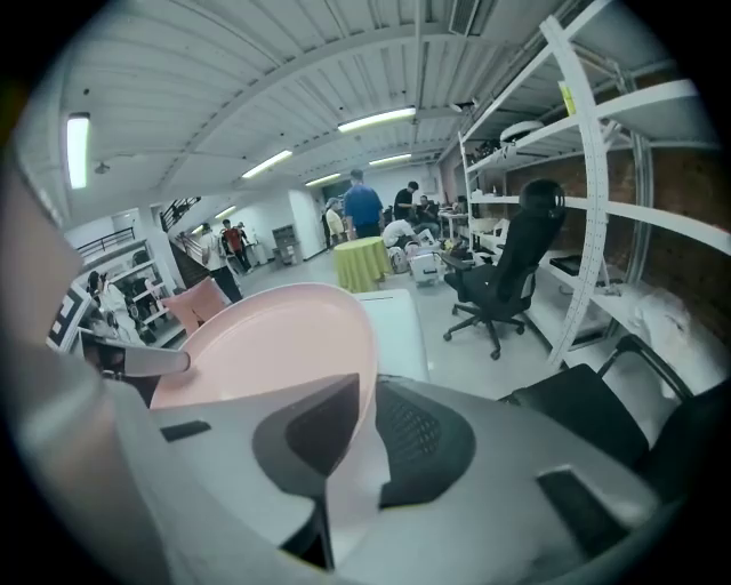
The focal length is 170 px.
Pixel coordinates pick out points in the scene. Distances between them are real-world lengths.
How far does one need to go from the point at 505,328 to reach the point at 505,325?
47mm

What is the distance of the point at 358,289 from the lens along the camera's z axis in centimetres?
199.1

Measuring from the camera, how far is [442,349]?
125.0 centimetres

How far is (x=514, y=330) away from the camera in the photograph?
1.170 m

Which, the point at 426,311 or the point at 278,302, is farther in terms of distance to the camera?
the point at 426,311

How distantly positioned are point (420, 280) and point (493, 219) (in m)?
1.355

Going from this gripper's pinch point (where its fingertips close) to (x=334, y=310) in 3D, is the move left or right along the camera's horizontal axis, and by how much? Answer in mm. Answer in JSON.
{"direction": "left", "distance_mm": 24}

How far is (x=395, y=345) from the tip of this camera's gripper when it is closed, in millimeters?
220

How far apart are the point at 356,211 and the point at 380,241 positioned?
686 mm

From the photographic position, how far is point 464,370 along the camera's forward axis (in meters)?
1.022

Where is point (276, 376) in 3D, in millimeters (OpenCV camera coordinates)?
(-83, 83, 142)

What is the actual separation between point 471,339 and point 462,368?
304 mm

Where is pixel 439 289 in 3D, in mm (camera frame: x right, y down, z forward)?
(946, 14, 2100)

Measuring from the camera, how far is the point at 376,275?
1926 millimetres

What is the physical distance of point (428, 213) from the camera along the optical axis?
3.687 m

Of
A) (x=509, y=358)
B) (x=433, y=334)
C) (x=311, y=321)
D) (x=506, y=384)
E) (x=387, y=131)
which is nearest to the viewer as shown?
(x=311, y=321)

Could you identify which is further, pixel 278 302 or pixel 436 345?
pixel 436 345

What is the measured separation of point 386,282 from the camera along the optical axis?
259.9cm

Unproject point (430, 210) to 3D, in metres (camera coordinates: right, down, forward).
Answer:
(1.538, -1.847, 3.744)

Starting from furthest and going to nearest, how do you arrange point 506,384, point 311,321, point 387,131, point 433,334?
point 387,131 > point 433,334 > point 506,384 > point 311,321

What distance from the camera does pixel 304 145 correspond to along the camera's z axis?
3.068 metres

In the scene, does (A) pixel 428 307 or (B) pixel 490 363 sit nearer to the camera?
(B) pixel 490 363

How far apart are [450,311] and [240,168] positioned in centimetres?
512.3

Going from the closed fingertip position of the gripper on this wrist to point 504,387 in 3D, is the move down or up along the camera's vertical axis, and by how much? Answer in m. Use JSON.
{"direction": "down", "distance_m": 0.571}

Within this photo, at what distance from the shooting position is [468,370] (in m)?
1.011

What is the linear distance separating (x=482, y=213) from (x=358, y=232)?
2504 mm

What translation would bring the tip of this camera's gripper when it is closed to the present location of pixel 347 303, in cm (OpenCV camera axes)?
(-0.9, -3.9, 5.3)
